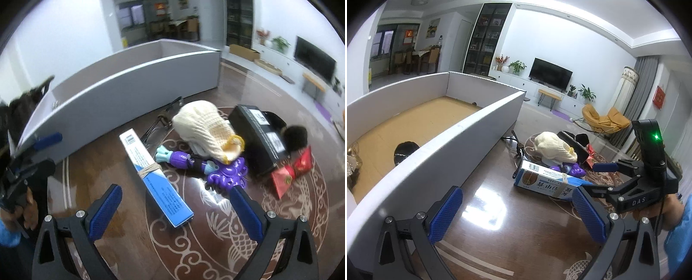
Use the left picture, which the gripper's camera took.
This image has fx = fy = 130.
The breadth of the blue-and-white box at [156, 177] is about 2.3 cm.
From where the picture was taken, the large grey bin at [133, 86] is about 18.5 cm away.
The z-distance from the camera to the blue-and-white box at [156, 177] is 13.5 cm.
